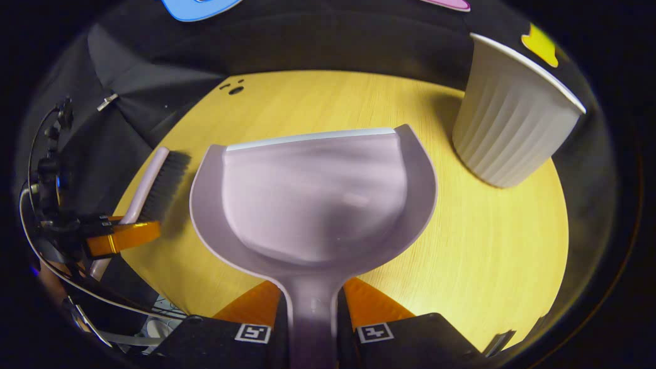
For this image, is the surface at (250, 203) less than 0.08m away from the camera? no
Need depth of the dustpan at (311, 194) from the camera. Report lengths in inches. Measured from the camera, the dustpan at (311, 194) is 7in away.
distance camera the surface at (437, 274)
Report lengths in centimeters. The estimated depth of the surface at (437, 274) from the camera is 15cm.
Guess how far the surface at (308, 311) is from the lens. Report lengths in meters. The distance between the lens and the surface at (308, 311) is 0.09m.
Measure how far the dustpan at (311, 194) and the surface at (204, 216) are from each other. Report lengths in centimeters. The vector from the dustpan at (311, 194) to the surface at (204, 216) has a length of 10cm.
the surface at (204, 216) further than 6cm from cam yes
